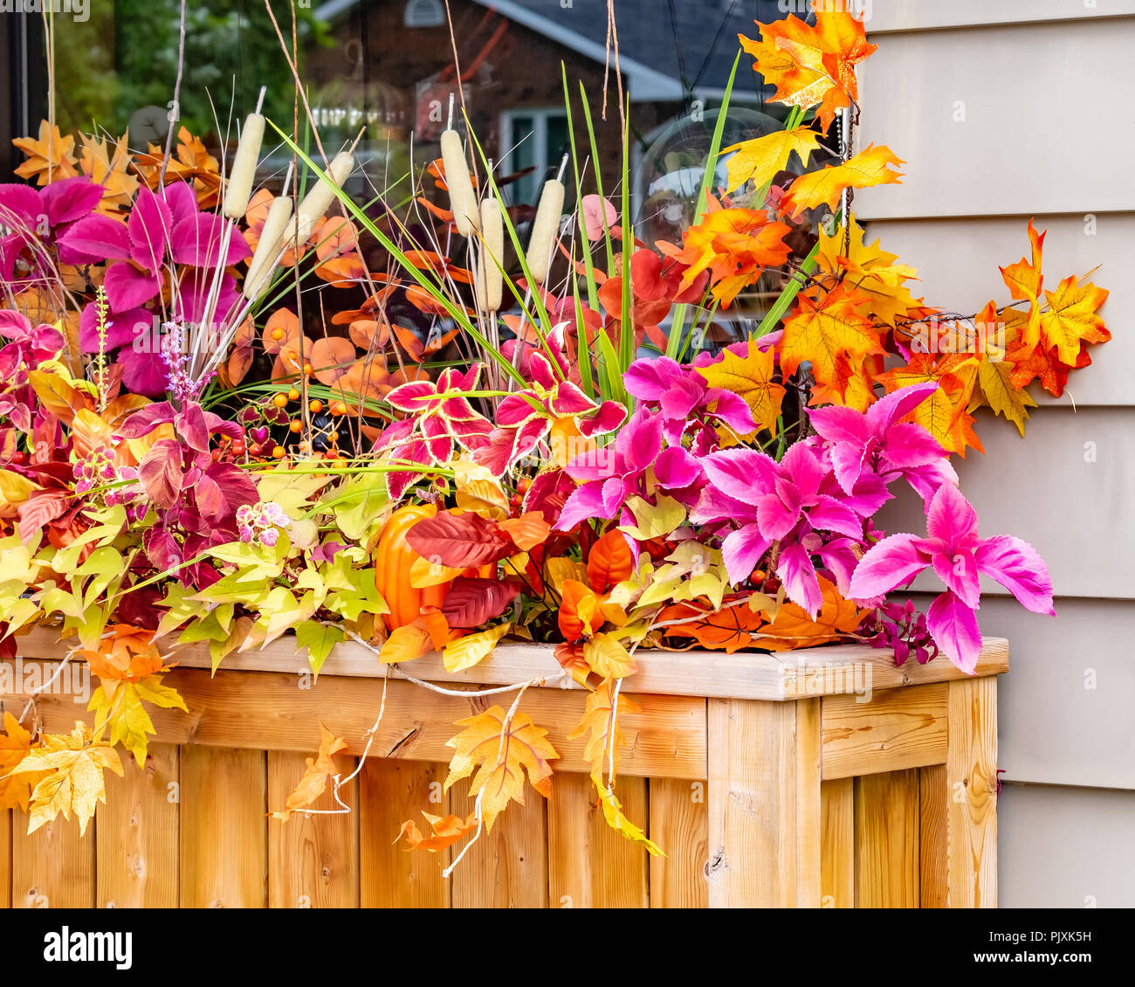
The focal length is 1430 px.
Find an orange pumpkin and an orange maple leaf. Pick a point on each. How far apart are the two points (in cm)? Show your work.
Orange pumpkin: pixel (402, 564), depth ≈ 129.6 cm
Orange maple leaf: pixel (813, 60), depth ≈ 131.7 cm
Difference across the image ≈ 59.5 cm
Depth difference = 131.7 − 129.6 = 2.1 cm
Straight-line distance = √(difference across the image² + depth difference²) = √(59.5² + 2.1²) = 59.5 cm
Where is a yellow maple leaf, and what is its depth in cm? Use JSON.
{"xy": [500, 759], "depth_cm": 121.1}
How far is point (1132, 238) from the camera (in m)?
1.38
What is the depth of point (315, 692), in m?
1.33
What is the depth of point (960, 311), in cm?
143.2
